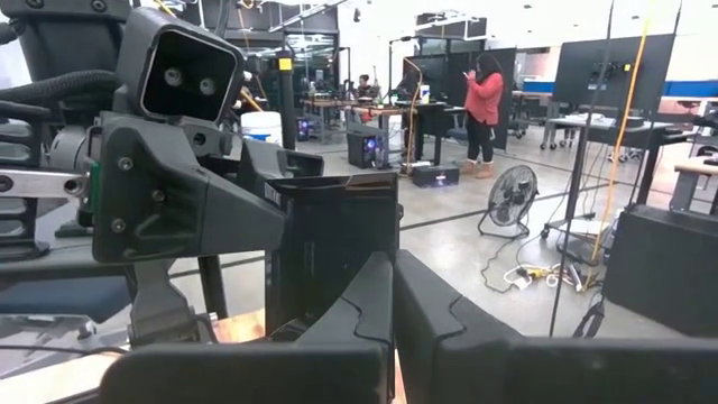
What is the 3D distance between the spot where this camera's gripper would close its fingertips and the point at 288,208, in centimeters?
4.6

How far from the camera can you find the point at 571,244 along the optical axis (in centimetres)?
269.5

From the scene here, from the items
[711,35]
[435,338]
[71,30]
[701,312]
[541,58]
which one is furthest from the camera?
[541,58]

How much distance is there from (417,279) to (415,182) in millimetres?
4553

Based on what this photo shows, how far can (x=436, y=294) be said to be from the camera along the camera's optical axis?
76 mm

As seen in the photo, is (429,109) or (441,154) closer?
(429,109)

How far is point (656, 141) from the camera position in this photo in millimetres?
2327

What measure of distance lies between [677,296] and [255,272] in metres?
2.469

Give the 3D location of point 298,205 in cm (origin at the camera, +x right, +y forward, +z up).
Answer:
(-2.1, 13.4, -0.1)

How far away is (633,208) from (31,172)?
8.485 feet

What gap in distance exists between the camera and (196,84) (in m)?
0.189

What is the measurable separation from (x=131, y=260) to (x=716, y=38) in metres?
6.105

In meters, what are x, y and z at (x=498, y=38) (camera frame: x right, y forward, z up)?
(2.155, 5.457, 2.498)

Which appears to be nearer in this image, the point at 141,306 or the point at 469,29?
the point at 141,306

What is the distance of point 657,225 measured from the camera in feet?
6.248

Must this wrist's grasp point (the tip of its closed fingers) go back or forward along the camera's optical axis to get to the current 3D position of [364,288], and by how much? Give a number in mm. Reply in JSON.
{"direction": "back", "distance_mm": 31}

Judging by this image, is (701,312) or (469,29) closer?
(701,312)

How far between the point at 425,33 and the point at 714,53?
11.467ft

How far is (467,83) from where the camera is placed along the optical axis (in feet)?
14.754

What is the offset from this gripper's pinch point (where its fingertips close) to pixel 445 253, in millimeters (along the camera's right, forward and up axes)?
(687, 2715, -361)

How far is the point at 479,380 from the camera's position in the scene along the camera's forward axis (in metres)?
0.048

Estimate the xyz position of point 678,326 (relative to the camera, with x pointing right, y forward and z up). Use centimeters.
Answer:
(171.2, 191.3, -64.7)

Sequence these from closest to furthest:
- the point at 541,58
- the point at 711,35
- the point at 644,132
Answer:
the point at 644,132, the point at 711,35, the point at 541,58

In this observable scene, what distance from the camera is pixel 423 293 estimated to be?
3.02 inches

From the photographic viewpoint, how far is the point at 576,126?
2580mm

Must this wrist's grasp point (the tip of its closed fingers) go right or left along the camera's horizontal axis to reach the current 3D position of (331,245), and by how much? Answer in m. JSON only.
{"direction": "left", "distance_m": 0.020}

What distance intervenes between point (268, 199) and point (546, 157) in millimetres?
6123
